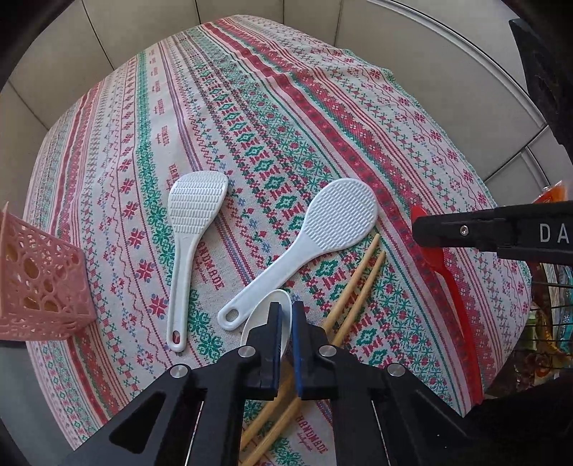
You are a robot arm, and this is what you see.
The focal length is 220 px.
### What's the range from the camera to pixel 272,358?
I'd say 8cm.

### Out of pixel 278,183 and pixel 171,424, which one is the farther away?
Pixel 278,183 is further.

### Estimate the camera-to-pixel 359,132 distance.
Close to 17cm.

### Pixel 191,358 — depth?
That's 13cm.

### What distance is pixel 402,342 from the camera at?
The depth is 13cm.

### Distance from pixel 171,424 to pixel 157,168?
Approximately 19cm.

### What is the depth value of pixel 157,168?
The camera is 16cm from pixel 157,168.

